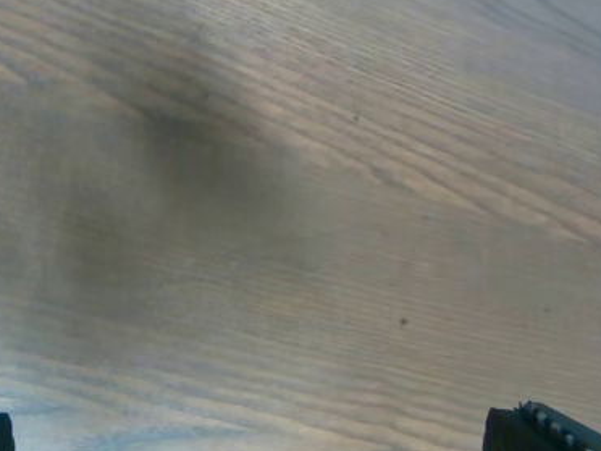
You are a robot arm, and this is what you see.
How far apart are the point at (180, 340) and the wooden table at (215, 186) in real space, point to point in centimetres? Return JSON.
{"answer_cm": 10.1}
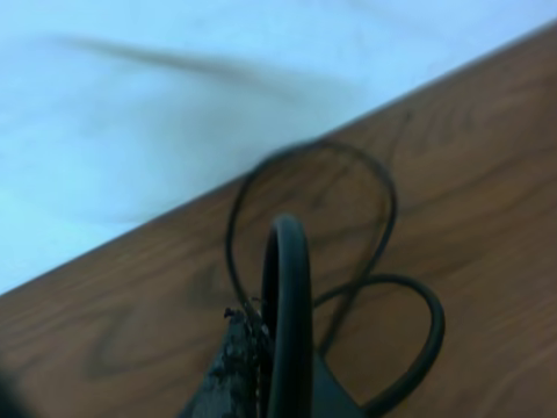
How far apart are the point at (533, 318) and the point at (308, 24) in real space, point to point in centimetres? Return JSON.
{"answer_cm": 24.7}
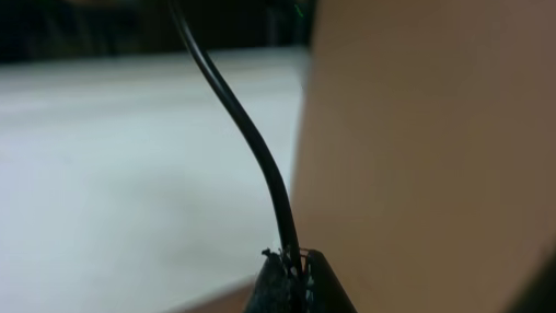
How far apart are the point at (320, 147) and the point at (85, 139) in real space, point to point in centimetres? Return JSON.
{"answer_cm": 26.2}
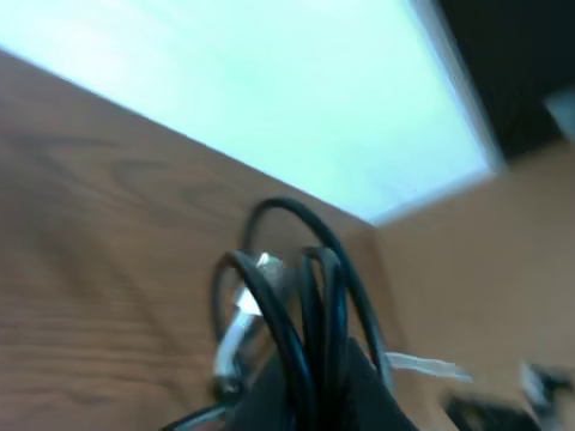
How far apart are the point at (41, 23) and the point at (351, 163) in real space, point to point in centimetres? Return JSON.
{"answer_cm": 52.7}
